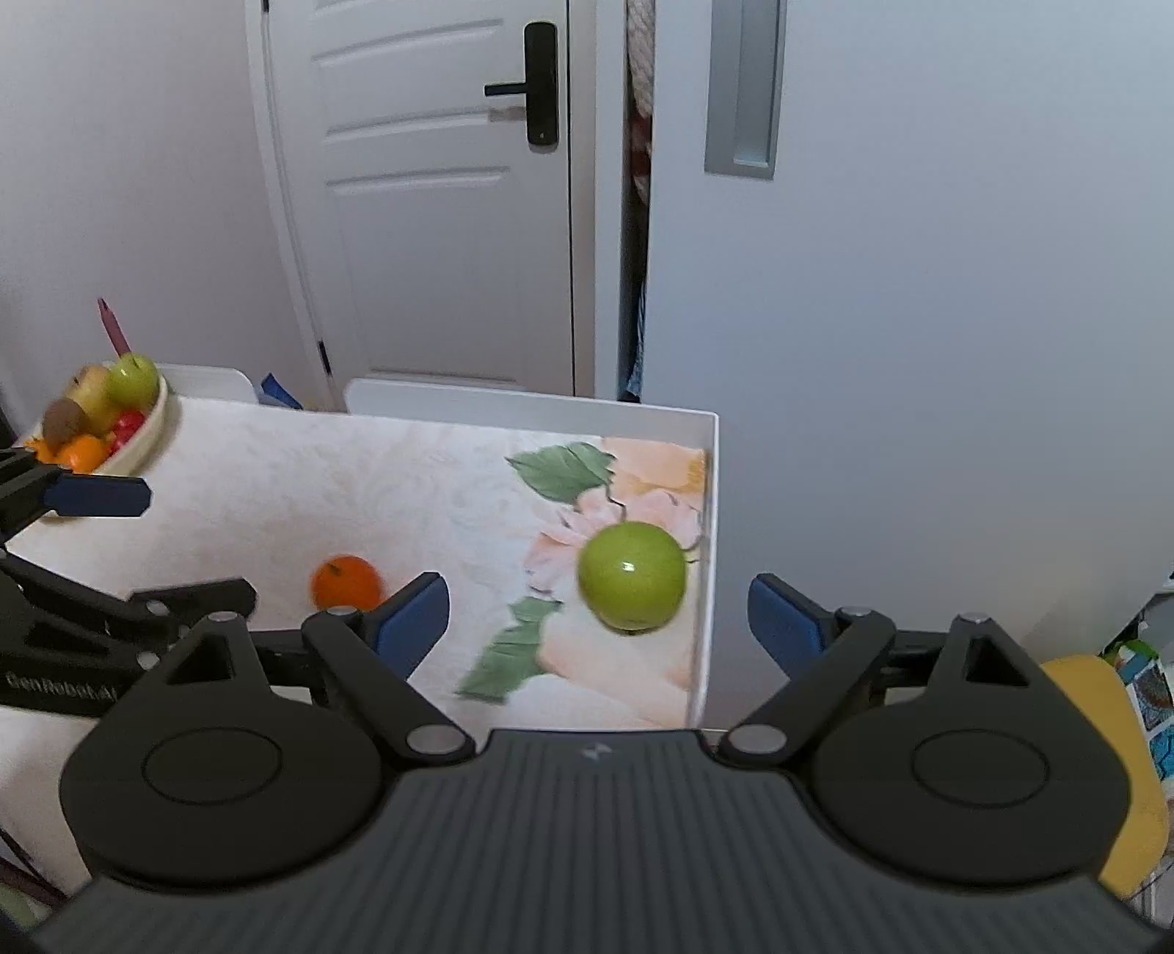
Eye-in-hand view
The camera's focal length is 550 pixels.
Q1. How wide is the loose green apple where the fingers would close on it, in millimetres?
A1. ~51mm.

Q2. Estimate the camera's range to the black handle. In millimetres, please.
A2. ~928mm.

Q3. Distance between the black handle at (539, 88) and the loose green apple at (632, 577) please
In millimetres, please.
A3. ~1056mm.

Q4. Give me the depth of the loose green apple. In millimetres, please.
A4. ~238mm.

